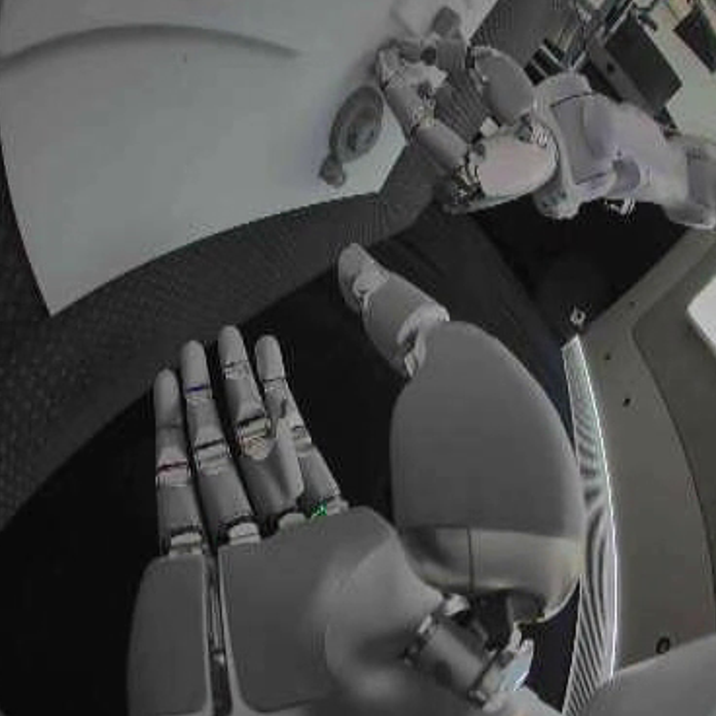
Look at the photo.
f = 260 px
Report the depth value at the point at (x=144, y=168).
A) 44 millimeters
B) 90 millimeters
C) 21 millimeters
B) 90 millimeters
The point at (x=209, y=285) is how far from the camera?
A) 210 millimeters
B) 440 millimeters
A) 210 millimeters
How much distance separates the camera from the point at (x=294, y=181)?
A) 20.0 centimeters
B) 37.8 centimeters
A) 20.0 centimeters
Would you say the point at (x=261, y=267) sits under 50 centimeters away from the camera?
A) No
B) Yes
B) Yes
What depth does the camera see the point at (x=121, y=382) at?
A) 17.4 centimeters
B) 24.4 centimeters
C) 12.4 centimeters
A) 17.4 centimeters
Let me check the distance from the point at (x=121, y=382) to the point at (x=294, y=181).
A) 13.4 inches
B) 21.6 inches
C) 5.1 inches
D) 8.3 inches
D) 8.3 inches
